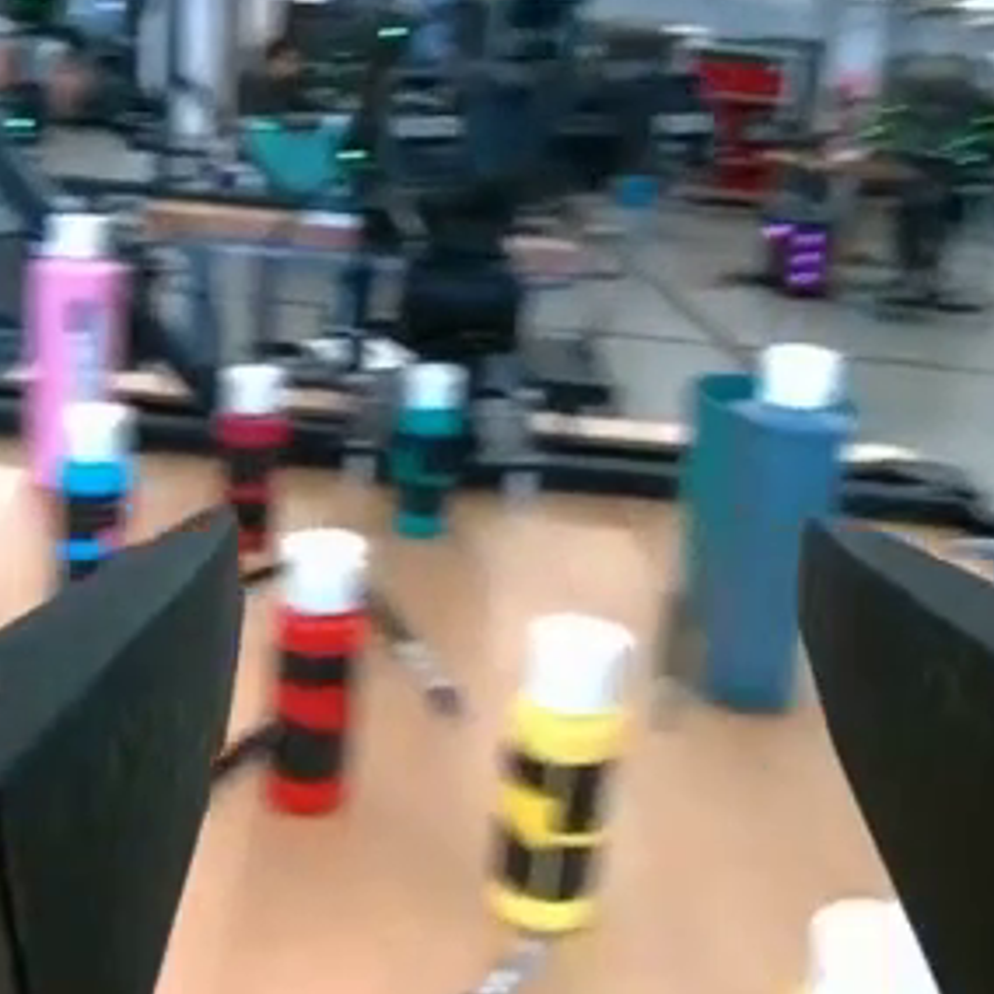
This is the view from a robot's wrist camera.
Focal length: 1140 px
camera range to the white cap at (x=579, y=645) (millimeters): 347
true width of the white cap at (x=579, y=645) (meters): 0.03
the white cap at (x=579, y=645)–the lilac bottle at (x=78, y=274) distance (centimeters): 42
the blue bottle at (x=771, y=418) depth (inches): 19
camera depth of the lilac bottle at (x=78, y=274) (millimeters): 656
